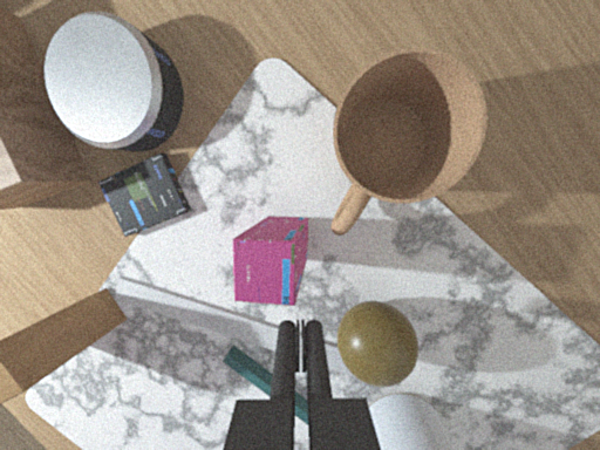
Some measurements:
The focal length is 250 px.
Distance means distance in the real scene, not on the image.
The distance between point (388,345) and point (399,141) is 138 mm.
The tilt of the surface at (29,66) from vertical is 0 degrees.
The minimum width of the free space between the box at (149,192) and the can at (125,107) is 6 mm.
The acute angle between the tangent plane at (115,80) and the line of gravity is 90 degrees.
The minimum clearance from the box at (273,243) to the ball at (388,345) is 46 mm.
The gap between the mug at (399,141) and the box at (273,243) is 17 mm.
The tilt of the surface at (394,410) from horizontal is 90 degrees.
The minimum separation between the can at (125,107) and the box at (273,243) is 98 mm.
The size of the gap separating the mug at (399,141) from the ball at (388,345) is 58 mm.
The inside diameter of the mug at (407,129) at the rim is 68 mm.
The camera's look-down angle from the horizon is 77 degrees.
